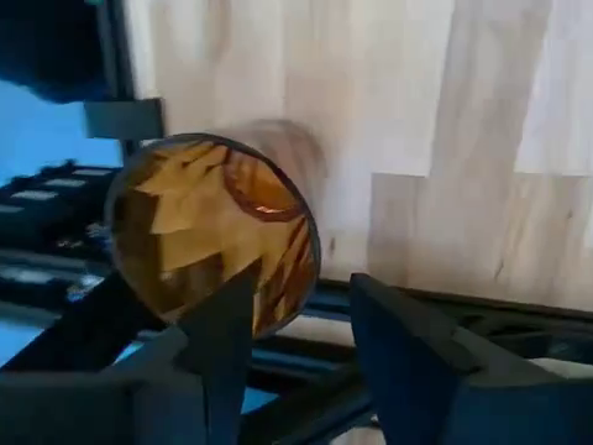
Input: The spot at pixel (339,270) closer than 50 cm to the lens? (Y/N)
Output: Y
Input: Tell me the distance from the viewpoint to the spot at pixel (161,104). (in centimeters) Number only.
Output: 24.7
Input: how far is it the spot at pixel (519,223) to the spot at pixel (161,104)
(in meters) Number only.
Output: 0.227
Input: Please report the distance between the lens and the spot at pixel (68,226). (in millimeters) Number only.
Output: 285
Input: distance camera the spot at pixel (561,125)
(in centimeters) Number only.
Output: 22.0
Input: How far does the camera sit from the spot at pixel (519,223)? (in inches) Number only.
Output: 9.7
